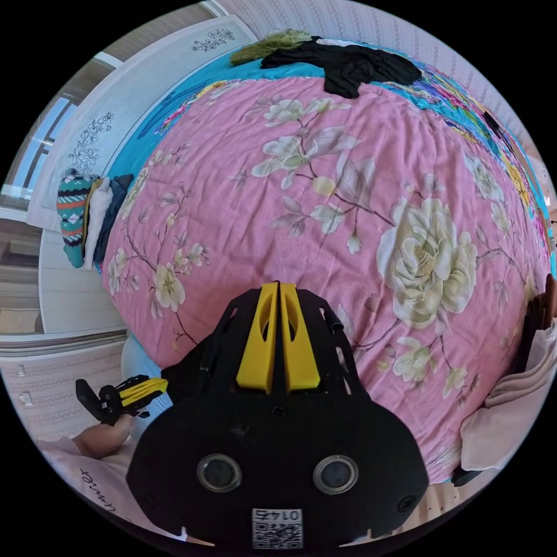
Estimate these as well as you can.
Prompt: Which is closer to where the photo was taken from, point x=313, y=285 or point x=169, y=335?
Response: point x=313, y=285

Prompt: Depth comparison between point x=201, y=185 and point x=354, y=162: which is farther?
Response: point x=201, y=185

Prompt: Where along the depth axis is point x=398, y=302, counting from the camera? Use centimetres.
Response: 18.9 centimetres

Prompt: Judge whether point x=397, y=206 lies more than 10 centimetres away from the camera. True or false?
Response: true

Prompt: Depth to point x=397, y=235, please. Use centimetres.
Response: 19.4 centimetres

Prompt: How far is point x=354, y=162 to point x=201, y=185? Use centimetres.
Response: 28.8 centimetres

